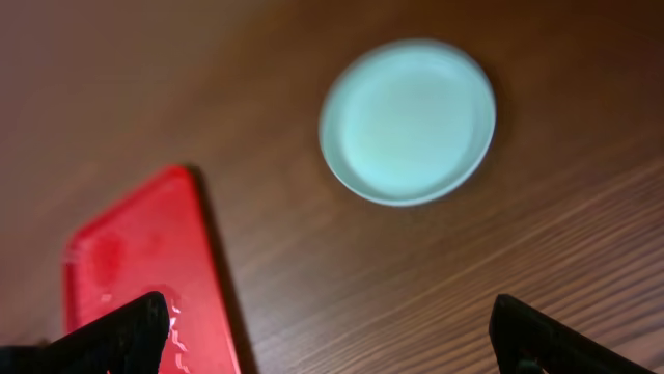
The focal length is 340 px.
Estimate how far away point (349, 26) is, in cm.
46.3
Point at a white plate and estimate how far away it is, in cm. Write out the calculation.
Pixel: (409, 115)
Edge pixels: (321, 123), (494, 123)
Size in pixels = 494 - 321 = 173 px
True size ≈ 18.7 cm
Depth = focal length · true size / size in pixels = 340 · 18.7 / 173 = 36.8 cm
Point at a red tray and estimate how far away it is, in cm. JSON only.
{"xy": [139, 252], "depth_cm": 51.1}
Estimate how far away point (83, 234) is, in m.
0.57
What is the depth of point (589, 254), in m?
0.29
